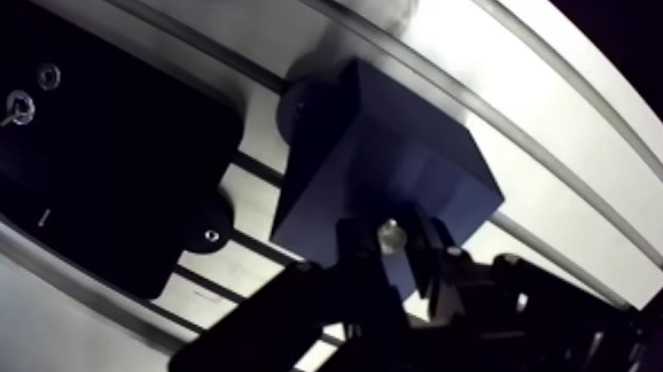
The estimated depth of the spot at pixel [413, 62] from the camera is 0.228 meters.
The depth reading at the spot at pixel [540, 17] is 0.210 meters.
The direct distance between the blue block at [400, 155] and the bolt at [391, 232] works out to 0.030 meters.
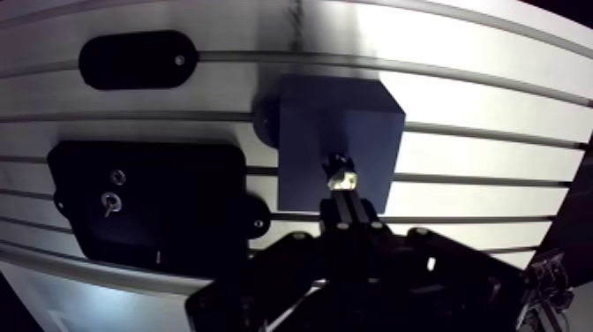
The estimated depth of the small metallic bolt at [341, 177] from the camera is 0.191 meters.
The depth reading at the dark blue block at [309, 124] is 0.193 meters.
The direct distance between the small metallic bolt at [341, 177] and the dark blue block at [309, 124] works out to 0.036 meters.
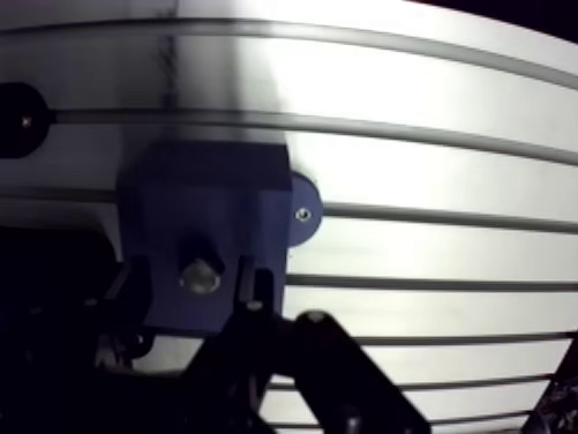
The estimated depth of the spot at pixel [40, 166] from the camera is 0.239 meters.
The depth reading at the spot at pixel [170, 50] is 0.216 meters.
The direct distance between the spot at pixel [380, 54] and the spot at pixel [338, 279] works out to 0.143 meters.
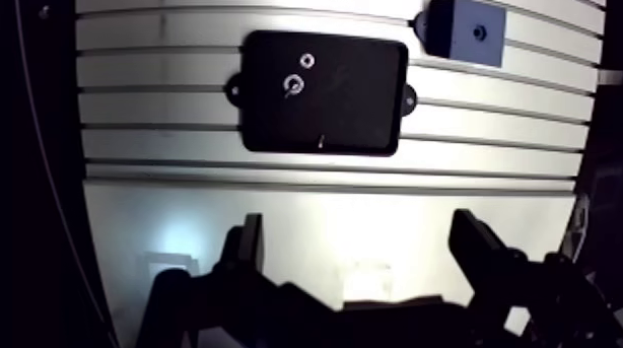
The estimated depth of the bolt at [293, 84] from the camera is 0.468 meters.
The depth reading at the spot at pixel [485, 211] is 0.559 meters.
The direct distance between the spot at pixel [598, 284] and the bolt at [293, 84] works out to 2.679 meters.
